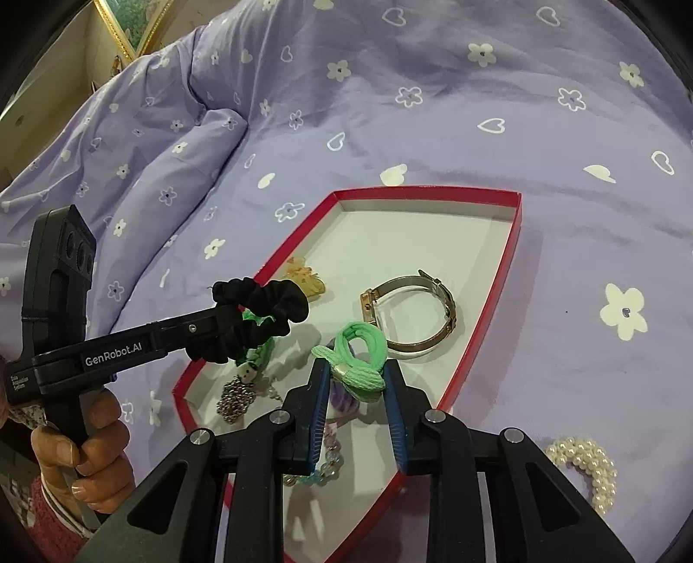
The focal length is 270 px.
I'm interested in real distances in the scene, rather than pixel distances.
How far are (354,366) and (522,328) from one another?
0.105 metres

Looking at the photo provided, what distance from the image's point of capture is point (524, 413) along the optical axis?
0.363ft

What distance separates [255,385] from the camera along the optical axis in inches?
7.90

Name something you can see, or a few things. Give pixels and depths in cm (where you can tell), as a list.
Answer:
- purple bedspread (433, 108): 29.6 cm
- silver chain (236, 396)
- mint green hair tie (357, 357)
- watch (412, 312): 18.2 cm
- pearl bracelet (587, 464)
- bead bracelet (324, 470)

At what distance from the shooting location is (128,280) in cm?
44.0

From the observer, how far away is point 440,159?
0.266m

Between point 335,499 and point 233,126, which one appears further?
point 233,126

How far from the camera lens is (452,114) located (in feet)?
0.914

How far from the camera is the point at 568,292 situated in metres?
0.134

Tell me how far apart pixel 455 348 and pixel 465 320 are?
0.069 feet

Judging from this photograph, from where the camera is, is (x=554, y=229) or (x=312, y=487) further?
(x=554, y=229)

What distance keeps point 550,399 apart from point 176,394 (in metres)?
0.299

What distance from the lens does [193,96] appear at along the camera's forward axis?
1.754 feet

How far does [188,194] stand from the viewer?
0.512m

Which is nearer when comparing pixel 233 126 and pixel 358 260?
pixel 358 260

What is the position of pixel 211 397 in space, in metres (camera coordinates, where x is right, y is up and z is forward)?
(-0.132, -0.095, 0.214)

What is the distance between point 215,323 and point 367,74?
43.3 cm

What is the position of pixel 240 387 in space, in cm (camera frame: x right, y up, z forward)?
(-9.3, -7.5, 20.0)
